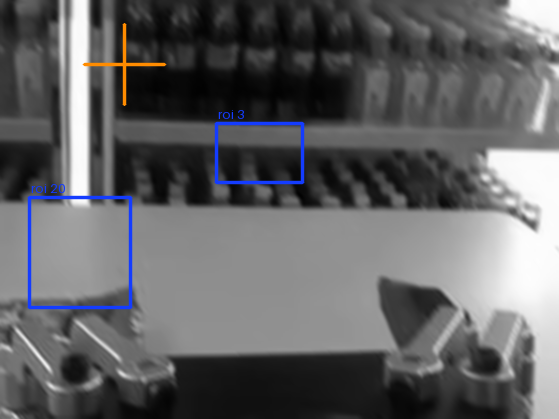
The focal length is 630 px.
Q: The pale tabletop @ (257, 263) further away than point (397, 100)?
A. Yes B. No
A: B
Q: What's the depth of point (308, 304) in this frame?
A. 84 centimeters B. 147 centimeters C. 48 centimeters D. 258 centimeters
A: C
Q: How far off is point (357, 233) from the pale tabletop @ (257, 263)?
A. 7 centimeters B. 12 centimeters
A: B
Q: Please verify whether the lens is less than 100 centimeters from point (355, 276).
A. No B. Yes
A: B
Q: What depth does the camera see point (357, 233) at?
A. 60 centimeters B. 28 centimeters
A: A
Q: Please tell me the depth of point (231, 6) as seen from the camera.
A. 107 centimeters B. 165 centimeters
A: A
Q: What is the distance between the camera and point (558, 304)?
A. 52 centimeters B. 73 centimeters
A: A
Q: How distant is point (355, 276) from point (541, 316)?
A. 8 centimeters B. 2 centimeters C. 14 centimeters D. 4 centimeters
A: C
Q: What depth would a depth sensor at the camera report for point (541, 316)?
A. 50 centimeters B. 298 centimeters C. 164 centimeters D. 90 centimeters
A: A
